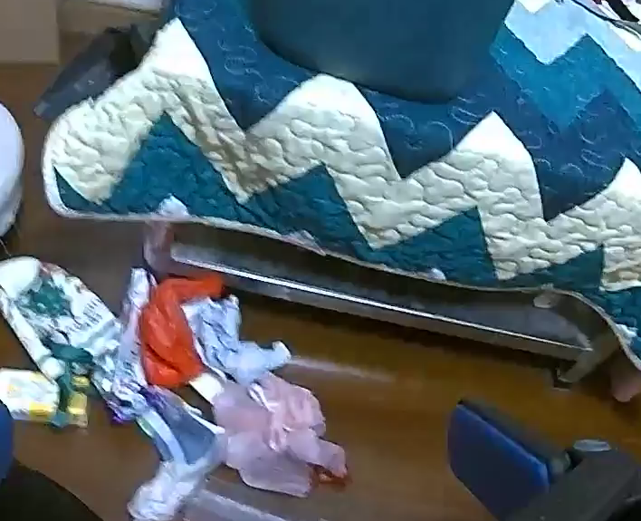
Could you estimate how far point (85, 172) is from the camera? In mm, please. Point (85, 172) sits about 571 mm away.
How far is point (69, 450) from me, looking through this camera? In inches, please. That's 27.5 in.
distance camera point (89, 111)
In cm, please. About 55.4 cm from the camera.
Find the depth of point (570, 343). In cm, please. That's 82.4 cm.
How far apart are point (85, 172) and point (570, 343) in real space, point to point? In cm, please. Looks like 61.4 cm.
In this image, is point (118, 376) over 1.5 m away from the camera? No.
